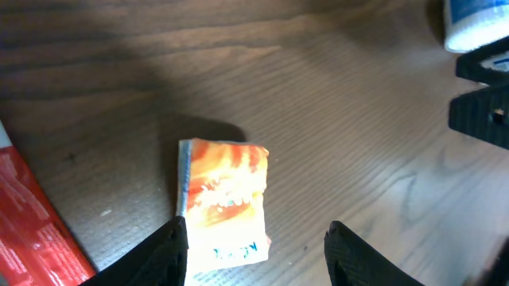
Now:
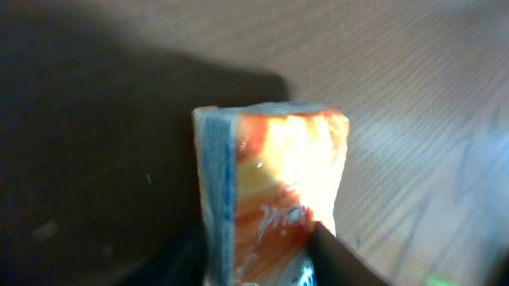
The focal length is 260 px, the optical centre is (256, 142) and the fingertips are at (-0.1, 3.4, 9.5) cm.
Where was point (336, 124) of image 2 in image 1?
[257, 151]
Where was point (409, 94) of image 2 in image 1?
[347, 141]
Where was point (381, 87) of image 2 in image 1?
[321, 137]
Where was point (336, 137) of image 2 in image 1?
[256, 158]
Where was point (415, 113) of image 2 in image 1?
[353, 155]
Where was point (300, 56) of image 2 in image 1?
[256, 119]
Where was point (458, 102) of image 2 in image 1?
[396, 148]
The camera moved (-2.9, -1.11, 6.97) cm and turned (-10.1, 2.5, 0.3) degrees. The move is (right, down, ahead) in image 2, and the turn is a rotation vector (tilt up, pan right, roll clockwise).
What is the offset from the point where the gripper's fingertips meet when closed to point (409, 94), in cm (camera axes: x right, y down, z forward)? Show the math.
Match in image 1: (347, 141)
Lens distortion: small
With the camera's turn undone = (347, 141) rotated by (10.1, -2.5, -0.3) degrees = (336, 95)
Parallax in x = 336 - 409 = -73 px
Pixels from centre = 336 - 256 = 80 px
Depth = (focal length * move right - pixels from centre * move ahead) / parallax = (260 * (-2.9) - 80 * 6.97) / (-73) = (-754 - 557.6) / (-73) = -1311.6 / (-73) = 18.0 cm
Right of the camera ~ 10.8 cm
Down from the camera ~ -3.4 cm
Offset = (right, down, depth) - fingertips = (10.8, -3.4, 18.0) - (-0.1, 3.4, 9.5) = (10.9, -6.8, 8.5) cm
If I closed now, would that point be between the fingertips? no
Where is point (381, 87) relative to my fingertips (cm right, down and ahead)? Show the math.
Match in image 1: (321, 137)
Lens distortion: small
With the camera's turn undone = (321, 137) rotated by (10.1, -2.5, -0.3) degrees = (310, 90)
Parallax in x = 310 - 381 = -71 px
Pixels from centre = 310 - 256 = 54 px
Depth = (focal length * move right - pixels from centre * move ahead) / parallax = (260 * (-2.9) - 54 * 6.97) / (-71) = (-754 - 376.38) / (-71) = -1130.38 / (-71) = 15.9 cm
Right of the camera = (x - centre x) * depth / focal length = (381 - 256) * 15.9 / 260 = 7.6 cm
Down from the camera = (y - centre y) * depth / focal length = (87 - 142) * 15.9 / 260 = -3.4 cm
Offset = (right, down, depth) - fingertips = (7.6, -3.4, 15.9) - (-0.1, 3.4, 9.5) = (7.7, -6.8, 6.4) cm
If I closed now, would that point be between the fingertips? no
